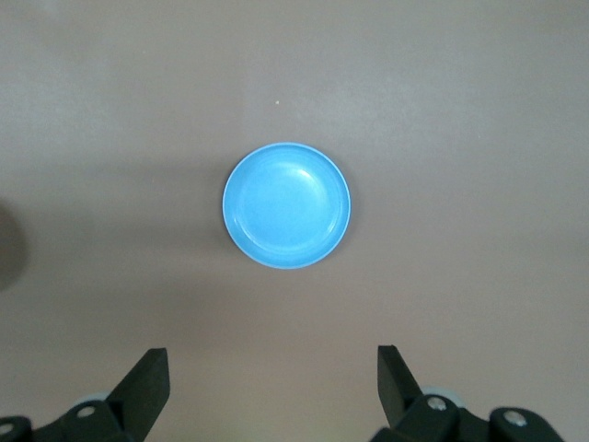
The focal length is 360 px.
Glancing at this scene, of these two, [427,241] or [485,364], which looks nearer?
[427,241]

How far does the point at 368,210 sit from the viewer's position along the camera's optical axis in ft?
1.872

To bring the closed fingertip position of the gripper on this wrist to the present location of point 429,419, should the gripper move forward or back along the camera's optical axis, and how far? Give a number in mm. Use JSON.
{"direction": "back", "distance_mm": 66}

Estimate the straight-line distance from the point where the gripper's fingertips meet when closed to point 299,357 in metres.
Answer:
0.504

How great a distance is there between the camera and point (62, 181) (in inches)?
22.31

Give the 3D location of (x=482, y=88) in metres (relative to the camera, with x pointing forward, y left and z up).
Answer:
(0.525, -0.276, 0.199)

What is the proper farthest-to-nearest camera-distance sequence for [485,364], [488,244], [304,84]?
1. [485,364]
2. [488,244]
3. [304,84]

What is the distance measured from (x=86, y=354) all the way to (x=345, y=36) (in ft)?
2.262

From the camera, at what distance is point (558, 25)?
0.505 m

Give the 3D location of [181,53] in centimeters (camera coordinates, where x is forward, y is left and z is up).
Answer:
(52.0, 16.9, 24.8)

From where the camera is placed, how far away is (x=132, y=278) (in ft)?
1.981

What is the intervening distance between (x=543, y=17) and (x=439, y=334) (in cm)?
51.1

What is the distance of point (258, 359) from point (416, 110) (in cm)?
49.3

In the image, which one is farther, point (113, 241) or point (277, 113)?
point (113, 241)

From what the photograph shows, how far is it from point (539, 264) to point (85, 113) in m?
0.768

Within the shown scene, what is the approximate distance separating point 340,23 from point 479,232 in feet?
1.272

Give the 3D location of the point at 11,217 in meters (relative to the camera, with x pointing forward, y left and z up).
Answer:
(0.581, 0.471, 0.008)

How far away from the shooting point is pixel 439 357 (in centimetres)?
63.0

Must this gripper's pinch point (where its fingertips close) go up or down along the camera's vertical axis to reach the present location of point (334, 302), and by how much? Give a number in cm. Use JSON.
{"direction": "down", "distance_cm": 7.7}

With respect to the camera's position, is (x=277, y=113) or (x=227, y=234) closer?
(x=277, y=113)

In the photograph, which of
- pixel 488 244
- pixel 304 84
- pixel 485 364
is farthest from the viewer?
pixel 485 364

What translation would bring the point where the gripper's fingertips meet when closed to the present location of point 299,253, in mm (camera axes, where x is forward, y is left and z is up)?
(411, -15, 10)

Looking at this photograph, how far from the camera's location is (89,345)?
63.4 cm

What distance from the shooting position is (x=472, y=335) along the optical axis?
0.619 m

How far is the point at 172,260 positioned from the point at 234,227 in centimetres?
12.6

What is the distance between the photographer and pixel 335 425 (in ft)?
2.183

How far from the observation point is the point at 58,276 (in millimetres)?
605
